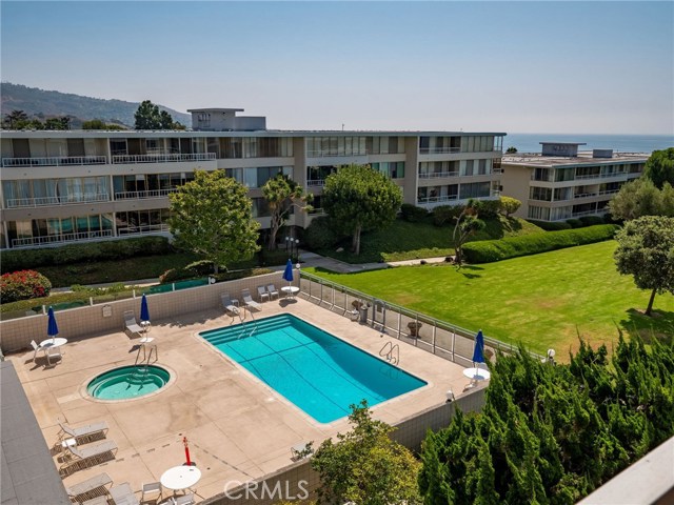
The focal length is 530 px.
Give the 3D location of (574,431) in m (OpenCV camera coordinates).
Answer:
(4.97, 3.76, 11.16)

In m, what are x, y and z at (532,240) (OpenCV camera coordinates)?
(18.59, -1.15, 50.78)

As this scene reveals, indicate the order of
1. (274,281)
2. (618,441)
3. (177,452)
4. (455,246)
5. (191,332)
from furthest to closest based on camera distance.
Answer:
1. (455,246)
2. (274,281)
3. (191,332)
4. (177,452)
5. (618,441)

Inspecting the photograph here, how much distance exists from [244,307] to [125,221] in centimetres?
1607

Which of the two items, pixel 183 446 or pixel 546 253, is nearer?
pixel 183 446

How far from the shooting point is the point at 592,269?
43781 millimetres

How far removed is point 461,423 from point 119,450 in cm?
1060

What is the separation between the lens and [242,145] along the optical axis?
149ft

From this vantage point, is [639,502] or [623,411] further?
[623,411]

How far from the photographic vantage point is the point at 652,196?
5322 cm

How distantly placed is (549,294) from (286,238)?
21194mm

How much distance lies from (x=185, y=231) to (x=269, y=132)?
15932 mm

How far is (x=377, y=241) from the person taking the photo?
4803cm

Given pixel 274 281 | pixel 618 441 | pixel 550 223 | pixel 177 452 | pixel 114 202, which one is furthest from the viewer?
pixel 550 223

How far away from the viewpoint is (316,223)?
47.5 metres

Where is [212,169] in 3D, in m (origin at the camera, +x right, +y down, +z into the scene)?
(-10.03, -6.64, 42.88)

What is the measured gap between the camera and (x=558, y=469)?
10523 mm

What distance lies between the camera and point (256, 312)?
95.3 feet

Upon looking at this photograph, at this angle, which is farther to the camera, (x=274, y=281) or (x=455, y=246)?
(x=455, y=246)

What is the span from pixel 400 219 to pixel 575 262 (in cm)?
1678

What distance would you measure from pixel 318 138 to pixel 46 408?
34.5m

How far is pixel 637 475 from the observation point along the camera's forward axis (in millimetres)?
2867

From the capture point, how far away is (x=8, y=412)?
1061 cm
